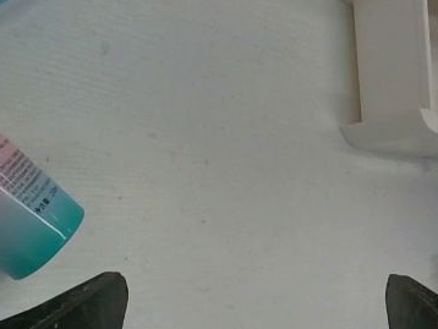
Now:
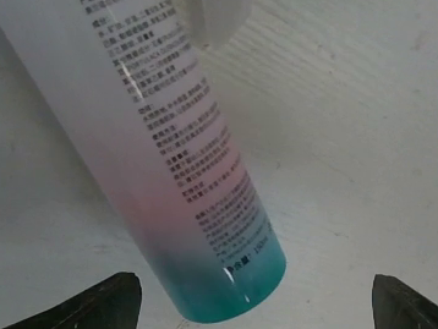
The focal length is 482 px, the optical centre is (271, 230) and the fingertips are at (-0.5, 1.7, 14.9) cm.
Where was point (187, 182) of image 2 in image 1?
out of view
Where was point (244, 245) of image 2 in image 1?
[40, 190]
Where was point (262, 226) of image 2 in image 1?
[49, 180]
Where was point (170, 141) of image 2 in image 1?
out of view
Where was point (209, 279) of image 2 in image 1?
[24, 225]
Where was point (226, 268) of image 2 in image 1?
[34, 211]
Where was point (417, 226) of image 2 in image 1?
[174, 173]
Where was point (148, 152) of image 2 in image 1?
out of view
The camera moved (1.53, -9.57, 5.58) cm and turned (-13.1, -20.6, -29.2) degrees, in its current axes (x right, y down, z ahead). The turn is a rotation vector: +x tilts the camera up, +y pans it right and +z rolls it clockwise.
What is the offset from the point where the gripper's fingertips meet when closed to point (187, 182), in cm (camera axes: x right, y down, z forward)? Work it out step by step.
Same point in image 1: out of view, so can't triangulate
Depth by eye: about 13.9 cm
Right of the camera = (x - centre x) * depth / focal length = (187 - 271) * 13.9 / 482 = -2.4 cm
Down from the camera = (y - centre y) * depth / focal length = (182 - 230) * 13.9 / 482 = -1.4 cm
From the fingertips = (right, down, depth) - fingertips = (-2.4, -1.4, 13.9) - (-0.5, 1.7, 14.9) = (-1.9, -3.1, -1.0) cm
Between the fingers? no
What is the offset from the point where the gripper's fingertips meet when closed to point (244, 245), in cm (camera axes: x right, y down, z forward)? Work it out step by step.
Same point in image 1: (40, 190)
Lens distortion: small
With the camera's turn undone = (40, 190) rotated by (13.1, 20.6, 29.2) degrees = (288, 22)
Shift in y = 22 - 245 = -223 px
Pixels from centre = 22 - 230 = -208 px
Depth = (focal length * move down - pixels from centre * move ahead) / shift = (482 * (-9.57) - (-208) * 5.58) / (-223) = (-4612.74 - (-1160.64)) / (-223) = -3452.1 / (-223) = 15.5 cm
Right of the camera = (x - centre x) * depth / focal length = (244 - 271) * 15.5 / 482 = -0.9 cm
Down from the camera = (y - centre y) * depth / focal length = (245 - 230) * 15.5 / 482 = 0.5 cm
From the fingertips = (right, down, depth) - fingertips = (-0.9, 0.5, 15.5) - (-0.5, 1.7, 14.9) = (-0.4, -1.2, 0.6) cm
Between the fingers? maybe
